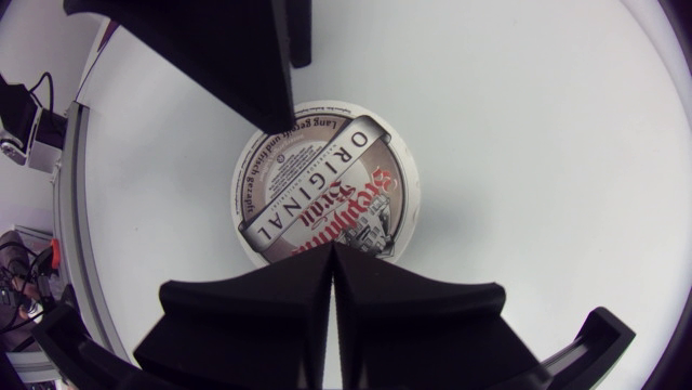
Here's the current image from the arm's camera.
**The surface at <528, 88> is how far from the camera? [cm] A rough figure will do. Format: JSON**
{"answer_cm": 11}

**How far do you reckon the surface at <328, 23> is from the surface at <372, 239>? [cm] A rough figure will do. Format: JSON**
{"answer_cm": 14}

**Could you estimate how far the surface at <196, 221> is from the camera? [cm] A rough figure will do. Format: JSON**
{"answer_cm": 14}

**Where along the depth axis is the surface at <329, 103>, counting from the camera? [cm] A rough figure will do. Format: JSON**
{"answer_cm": 13}

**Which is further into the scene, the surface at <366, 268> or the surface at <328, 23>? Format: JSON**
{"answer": "surface at <328, 23>"}

